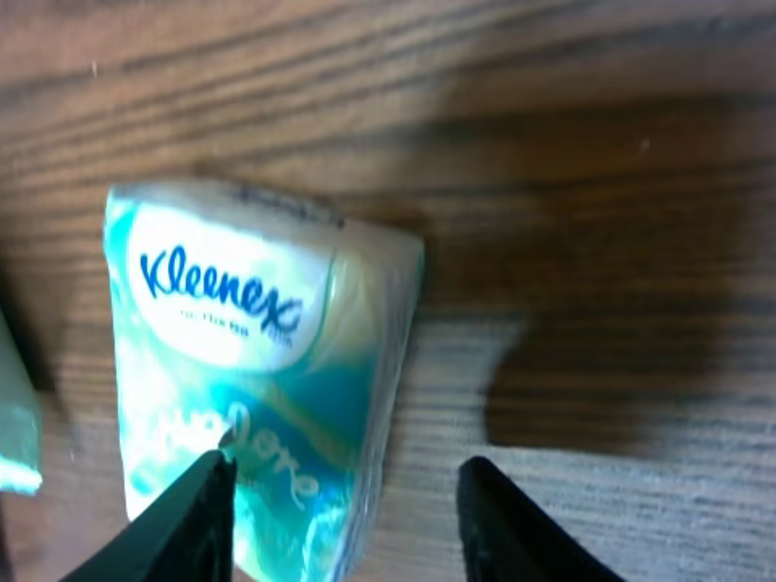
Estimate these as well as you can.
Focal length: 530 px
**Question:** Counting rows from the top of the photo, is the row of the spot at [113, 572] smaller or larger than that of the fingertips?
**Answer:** larger

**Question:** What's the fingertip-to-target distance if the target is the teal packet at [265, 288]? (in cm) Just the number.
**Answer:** 4.0

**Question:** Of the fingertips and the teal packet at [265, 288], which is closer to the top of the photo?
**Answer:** the teal packet at [265, 288]

